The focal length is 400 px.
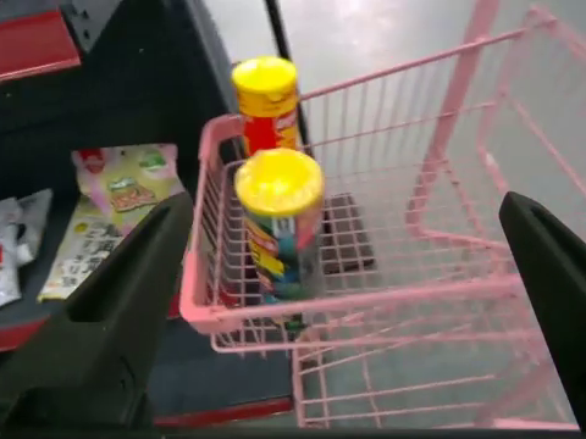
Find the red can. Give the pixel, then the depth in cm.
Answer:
(266, 104), 42.4 cm

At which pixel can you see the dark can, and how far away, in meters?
(278,232), 0.310 meters

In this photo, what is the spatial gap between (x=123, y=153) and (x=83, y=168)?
74 millimetres

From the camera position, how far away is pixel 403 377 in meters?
0.941

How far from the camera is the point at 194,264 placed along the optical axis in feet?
1.256

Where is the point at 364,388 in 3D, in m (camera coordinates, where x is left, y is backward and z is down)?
(-0.168, -0.937, 0.399)

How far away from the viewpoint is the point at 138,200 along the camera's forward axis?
1.976ft

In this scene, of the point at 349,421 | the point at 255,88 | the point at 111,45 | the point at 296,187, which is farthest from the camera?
the point at 349,421

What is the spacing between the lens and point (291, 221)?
0.987ft

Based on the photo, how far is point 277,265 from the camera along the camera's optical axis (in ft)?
1.139

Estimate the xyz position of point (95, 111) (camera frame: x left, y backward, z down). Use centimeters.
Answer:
(34.4, -71.7, -18.9)

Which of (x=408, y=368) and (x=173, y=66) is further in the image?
(x=408, y=368)

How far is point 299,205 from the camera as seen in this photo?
0.294 meters

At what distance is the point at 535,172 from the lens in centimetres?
130.3

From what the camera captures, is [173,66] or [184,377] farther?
[184,377]

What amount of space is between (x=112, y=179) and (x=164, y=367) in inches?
22.54

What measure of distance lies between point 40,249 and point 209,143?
460 mm

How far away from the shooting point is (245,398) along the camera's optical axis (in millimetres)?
910

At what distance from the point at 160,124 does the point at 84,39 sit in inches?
16.13
